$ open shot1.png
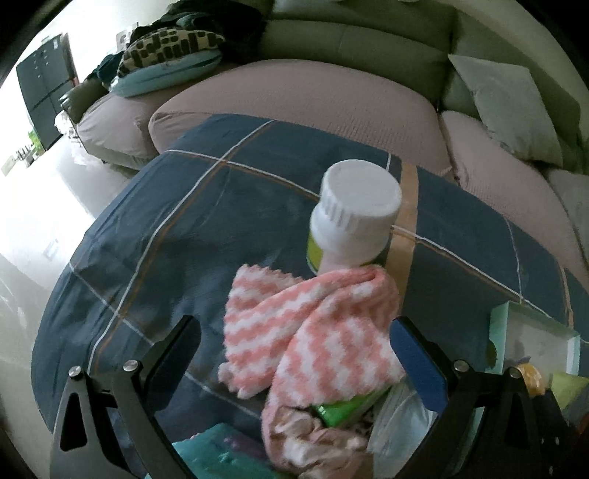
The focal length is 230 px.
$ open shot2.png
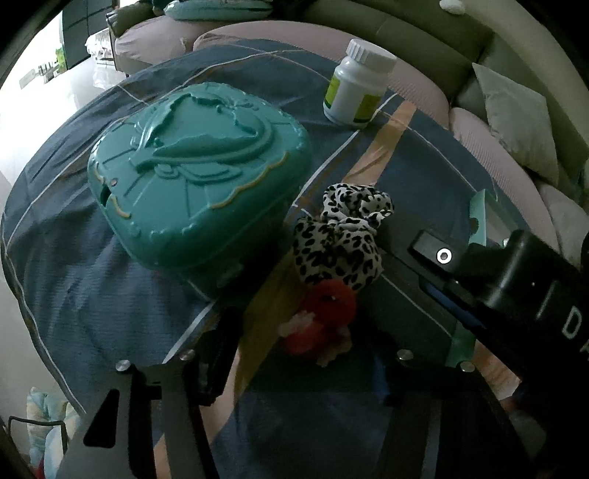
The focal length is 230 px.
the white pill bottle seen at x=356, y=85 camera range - 0.168 meters.
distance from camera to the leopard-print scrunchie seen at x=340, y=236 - 0.110 meters.
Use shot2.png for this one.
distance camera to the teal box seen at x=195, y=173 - 0.059 meters.
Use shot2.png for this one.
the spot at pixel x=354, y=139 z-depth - 0.204 meters.
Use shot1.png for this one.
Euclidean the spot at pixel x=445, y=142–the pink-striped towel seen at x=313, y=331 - 0.547 meters.
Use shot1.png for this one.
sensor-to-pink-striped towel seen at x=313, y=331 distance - 0.138 meters.
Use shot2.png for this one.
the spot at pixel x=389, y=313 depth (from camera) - 0.139 meters.
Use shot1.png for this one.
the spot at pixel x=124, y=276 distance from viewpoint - 0.179 meters.
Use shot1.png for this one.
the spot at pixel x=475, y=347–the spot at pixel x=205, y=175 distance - 0.349 meters.
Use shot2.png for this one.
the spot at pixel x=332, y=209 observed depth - 0.143 meters.
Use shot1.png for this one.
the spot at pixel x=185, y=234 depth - 0.202 meters.
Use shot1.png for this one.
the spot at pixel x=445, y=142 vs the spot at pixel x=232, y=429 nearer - The spot at pixel x=232, y=429.
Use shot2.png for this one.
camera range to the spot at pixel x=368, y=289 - 0.142 meters.
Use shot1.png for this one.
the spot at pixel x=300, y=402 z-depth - 0.122 meters.
